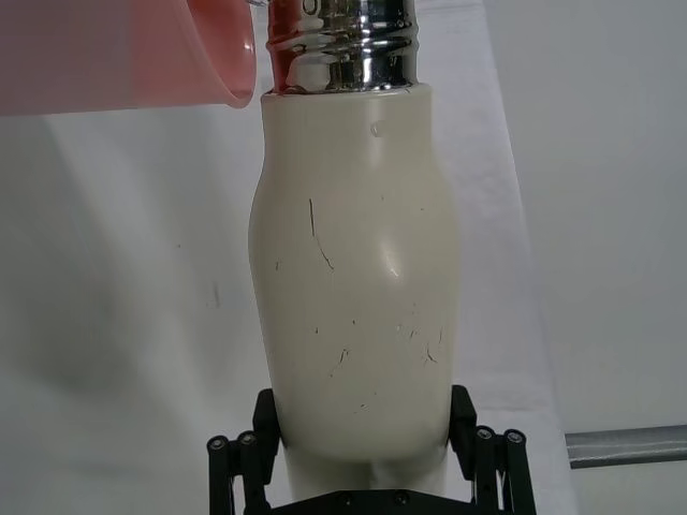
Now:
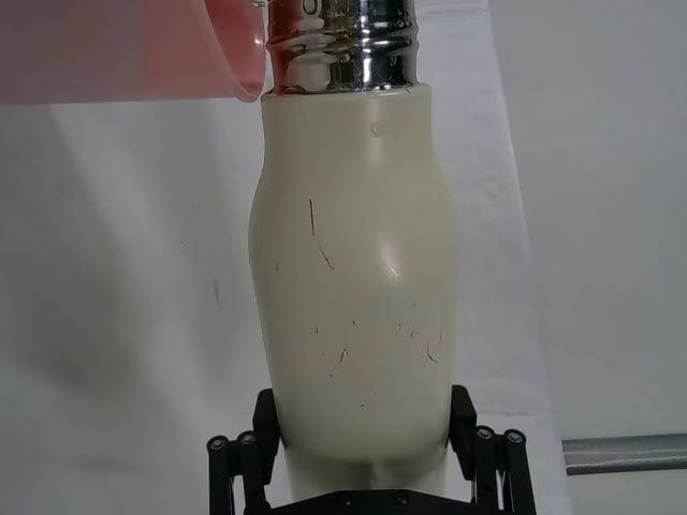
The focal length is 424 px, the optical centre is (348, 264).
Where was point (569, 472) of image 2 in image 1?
[573, 466]
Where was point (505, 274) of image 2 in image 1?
[504, 269]
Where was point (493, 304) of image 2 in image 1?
[493, 300]
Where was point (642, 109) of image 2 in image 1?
[640, 102]
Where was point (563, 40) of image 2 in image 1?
[558, 34]
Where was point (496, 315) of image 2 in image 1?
[496, 311]
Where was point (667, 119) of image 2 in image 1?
[665, 111]
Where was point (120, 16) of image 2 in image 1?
[107, 27]
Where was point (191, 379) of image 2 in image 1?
[192, 381]
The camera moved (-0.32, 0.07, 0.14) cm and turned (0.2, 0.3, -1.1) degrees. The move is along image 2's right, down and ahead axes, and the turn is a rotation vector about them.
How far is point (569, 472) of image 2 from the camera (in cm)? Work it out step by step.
Match in image 1: (573, 466)
Lens distortion: small
Corrected for the turn = (573, 466) rotated by (-0.2, -0.3, 1.1) degrees = (567, 472)
Shift in x = 567 − 569 = -2 px, too small to triangulate
Estimated depth ≈ 65.2 cm
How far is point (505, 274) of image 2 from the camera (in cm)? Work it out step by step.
Match in image 1: (504, 269)
Lens distortion: small
Corrected for the turn = (504, 269) rotated by (-0.2, -0.3, 1.1) degrees = (501, 273)
Shift in x = 501 − 505 = -4 px, too small to triangulate
Estimated depth ≈ 51.0 cm
